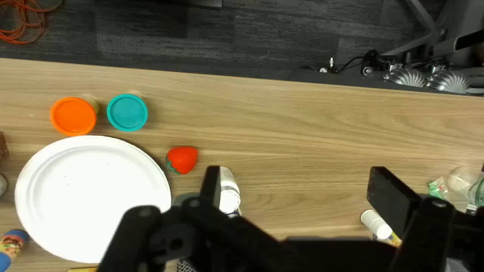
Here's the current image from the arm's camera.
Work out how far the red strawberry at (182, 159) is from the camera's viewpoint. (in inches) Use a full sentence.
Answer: From the lens, the red strawberry at (182, 159) is about 16.4 inches away.
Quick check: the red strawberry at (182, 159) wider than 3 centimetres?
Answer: yes
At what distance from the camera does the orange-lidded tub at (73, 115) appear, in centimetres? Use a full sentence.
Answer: The camera is separated from the orange-lidded tub at (73, 115) by 35.7 centimetres.
